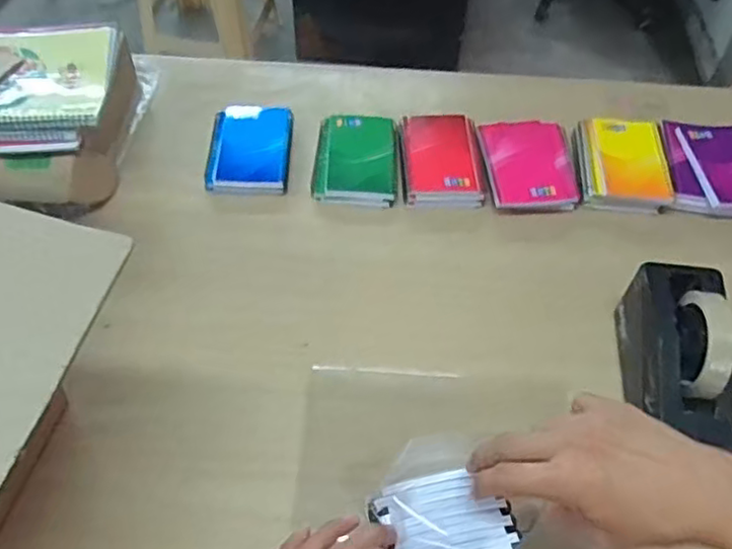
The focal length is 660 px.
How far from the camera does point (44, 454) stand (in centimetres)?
60.7

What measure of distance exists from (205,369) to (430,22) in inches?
86.69

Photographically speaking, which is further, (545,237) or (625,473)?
(545,237)

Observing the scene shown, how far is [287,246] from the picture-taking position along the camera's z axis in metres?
0.753

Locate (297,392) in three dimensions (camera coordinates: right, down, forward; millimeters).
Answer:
(-66, 115, 650)

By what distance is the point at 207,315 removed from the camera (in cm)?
69.7

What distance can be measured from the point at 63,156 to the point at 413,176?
412mm

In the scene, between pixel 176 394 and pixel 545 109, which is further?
pixel 545 109

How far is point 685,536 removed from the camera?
1.128 ft

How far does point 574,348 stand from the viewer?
730mm

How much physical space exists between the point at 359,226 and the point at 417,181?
0.094m

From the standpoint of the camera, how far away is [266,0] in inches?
104.05

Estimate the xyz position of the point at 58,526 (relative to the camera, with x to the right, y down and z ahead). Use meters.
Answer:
(-0.265, 0.217, 0.581)

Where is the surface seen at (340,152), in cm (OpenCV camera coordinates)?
(-3.2, -15.1, 82.0)

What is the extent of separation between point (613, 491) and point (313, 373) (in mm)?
357

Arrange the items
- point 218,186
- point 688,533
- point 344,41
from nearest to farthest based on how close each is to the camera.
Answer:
point 688,533 < point 218,186 < point 344,41

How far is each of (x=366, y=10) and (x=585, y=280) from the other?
6.770ft

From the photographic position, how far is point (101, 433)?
62.5cm

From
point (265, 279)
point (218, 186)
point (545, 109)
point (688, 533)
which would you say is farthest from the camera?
point (545, 109)

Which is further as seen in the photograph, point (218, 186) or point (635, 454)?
point (218, 186)

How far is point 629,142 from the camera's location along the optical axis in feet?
2.754

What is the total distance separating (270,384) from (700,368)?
0.396 meters

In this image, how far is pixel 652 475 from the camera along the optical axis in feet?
1.157
